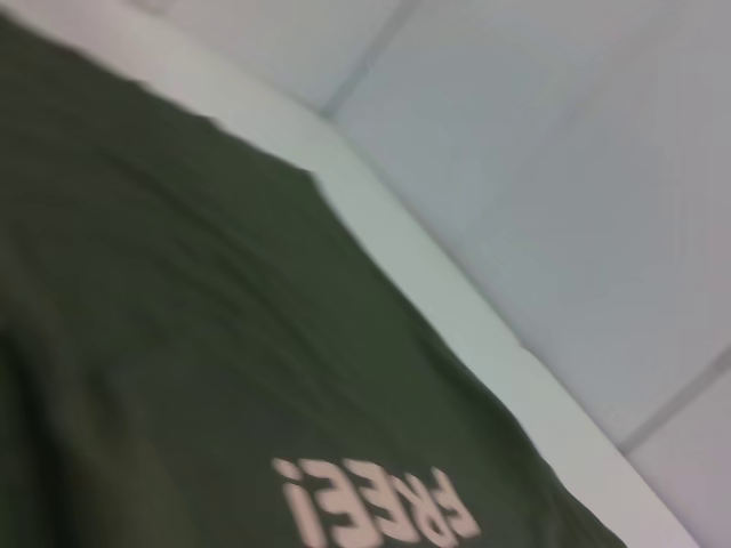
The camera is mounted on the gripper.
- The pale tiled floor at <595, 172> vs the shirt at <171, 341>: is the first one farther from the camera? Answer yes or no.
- Yes.
